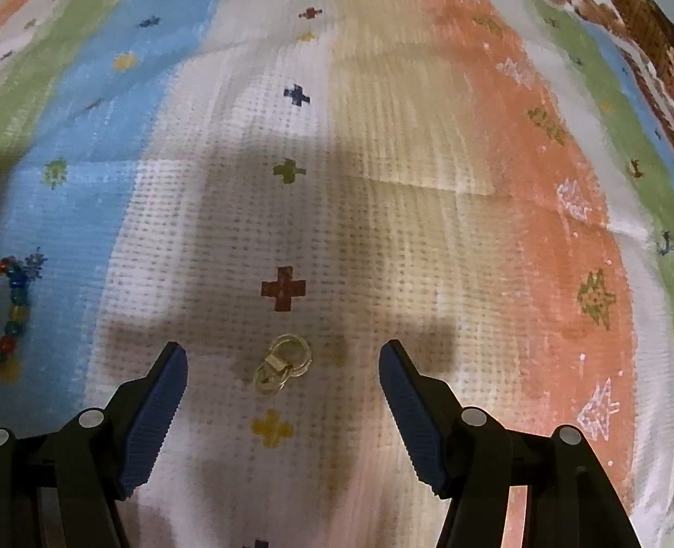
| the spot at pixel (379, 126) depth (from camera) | 186 millimeters. |
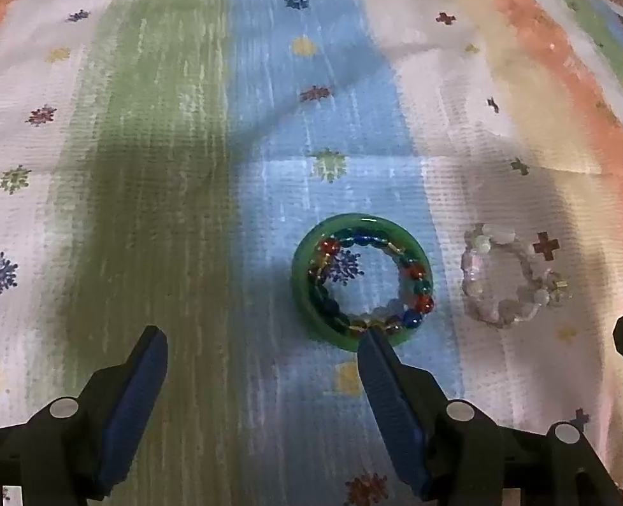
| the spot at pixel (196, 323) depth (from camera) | 178 millimeters. |
